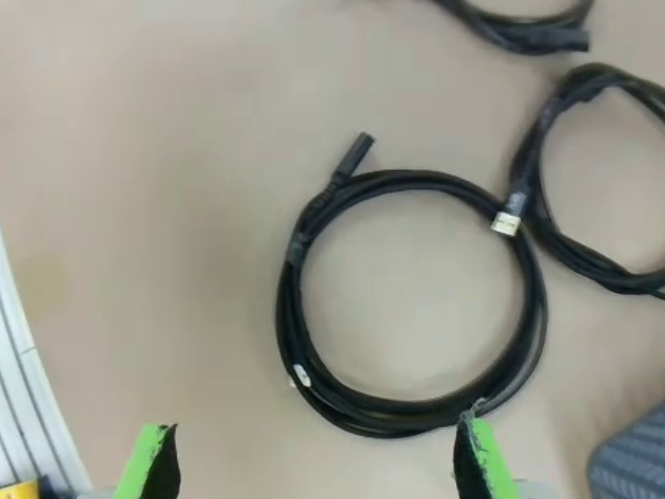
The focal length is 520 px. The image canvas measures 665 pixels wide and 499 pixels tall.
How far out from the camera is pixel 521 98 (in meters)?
0.342

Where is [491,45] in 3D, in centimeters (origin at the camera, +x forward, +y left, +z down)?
(34.9, -11.6, -15.0)

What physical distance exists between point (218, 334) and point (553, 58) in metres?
0.309

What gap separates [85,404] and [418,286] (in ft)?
0.753

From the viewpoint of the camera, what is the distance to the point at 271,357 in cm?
31.2

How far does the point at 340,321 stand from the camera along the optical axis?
1.034 feet

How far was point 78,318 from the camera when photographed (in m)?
0.314

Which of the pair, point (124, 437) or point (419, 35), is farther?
point (419, 35)

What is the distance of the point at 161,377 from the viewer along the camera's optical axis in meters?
0.308

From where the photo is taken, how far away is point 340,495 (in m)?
0.298

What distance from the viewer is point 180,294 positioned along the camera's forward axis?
31.7 cm

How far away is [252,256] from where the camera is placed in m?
0.321

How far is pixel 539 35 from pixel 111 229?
12.61 inches

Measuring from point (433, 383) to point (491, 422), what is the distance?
4.6 centimetres

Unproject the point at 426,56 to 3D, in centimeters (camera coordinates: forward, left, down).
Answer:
(34.6, -6.6, -13.6)

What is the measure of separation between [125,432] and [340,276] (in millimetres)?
171

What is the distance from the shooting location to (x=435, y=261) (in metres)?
0.322

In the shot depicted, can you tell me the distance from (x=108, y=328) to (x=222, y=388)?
85 mm

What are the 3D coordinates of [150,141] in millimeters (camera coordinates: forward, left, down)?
(333, 122, -74)

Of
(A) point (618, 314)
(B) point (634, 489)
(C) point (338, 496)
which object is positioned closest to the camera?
(B) point (634, 489)

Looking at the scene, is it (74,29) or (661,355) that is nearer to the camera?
(661,355)

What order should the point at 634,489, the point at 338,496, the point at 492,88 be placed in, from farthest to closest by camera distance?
the point at 492,88
the point at 338,496
the point at 634,489

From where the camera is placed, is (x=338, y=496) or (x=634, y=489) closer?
(x=634, y=489)
